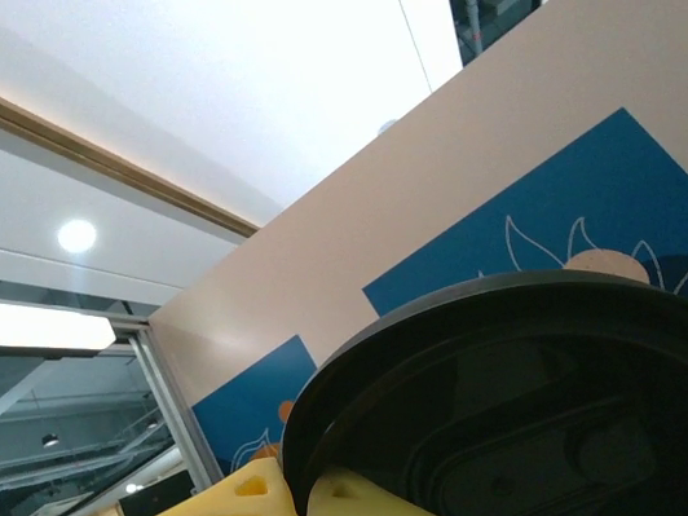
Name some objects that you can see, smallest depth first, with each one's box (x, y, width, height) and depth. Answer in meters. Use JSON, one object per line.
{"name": "blue wall picture", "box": [193, 336, 123, 137], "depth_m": 0.830}
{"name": "round ceiling light", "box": [57, 220, 40, 33], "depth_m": 2.374}

